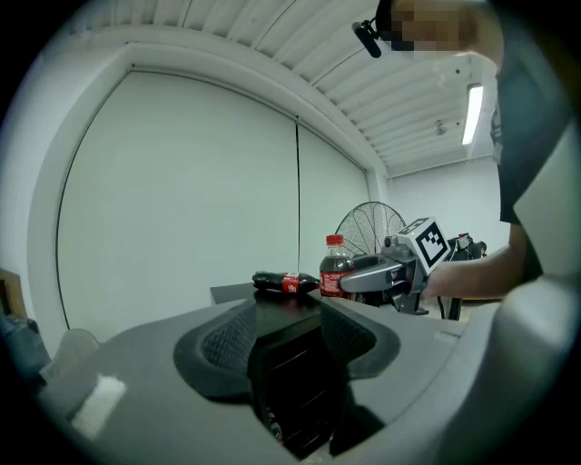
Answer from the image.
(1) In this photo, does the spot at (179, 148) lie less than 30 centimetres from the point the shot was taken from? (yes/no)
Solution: no
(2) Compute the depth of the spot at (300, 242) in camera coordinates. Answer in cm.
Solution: approx. 117.6 centimetres
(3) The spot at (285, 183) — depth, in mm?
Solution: approx. 1121 millimetres
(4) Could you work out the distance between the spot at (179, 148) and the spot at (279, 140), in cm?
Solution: approx. 82.4 centimetres
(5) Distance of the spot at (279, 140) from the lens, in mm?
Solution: approx. 1114 millimetres
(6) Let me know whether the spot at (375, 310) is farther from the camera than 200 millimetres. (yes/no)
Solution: no
